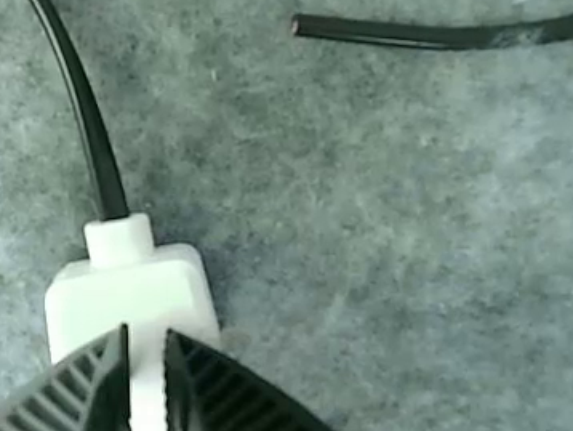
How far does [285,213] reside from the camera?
12.4cm

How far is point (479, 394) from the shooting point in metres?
0.13

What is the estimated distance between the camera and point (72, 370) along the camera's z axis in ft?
0.34

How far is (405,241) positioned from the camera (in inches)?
4.98

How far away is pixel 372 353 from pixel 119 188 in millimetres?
53

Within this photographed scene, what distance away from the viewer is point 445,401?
133 millimetres

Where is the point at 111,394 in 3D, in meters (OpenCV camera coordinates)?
(-0.025, 0.026, 0.103)

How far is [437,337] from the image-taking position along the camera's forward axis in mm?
130

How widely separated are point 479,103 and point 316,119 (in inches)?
1.04

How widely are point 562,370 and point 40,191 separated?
96mm

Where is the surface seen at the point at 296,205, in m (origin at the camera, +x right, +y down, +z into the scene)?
(0.002, -0.002, 0.124)

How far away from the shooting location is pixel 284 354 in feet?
0.42

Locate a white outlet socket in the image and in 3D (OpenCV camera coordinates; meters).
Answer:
[133, 298], at (-0.025, 0.014, 0.117)

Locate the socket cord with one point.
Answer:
[60, 58]

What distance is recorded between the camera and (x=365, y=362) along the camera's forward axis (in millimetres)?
131

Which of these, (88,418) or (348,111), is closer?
(88,418)

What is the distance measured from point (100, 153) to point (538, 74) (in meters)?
0.07
